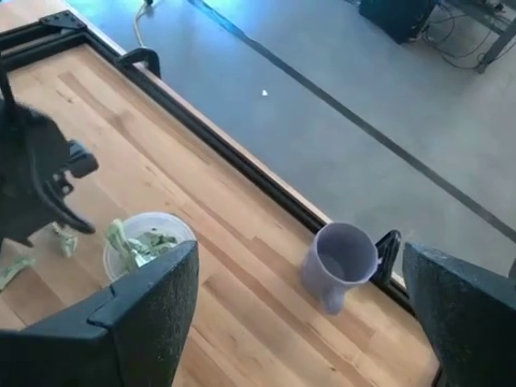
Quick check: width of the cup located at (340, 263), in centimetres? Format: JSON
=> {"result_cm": 8.1}
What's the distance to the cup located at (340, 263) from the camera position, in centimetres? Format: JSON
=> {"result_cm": 51.1}
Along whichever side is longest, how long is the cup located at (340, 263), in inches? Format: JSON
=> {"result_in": 4.6}
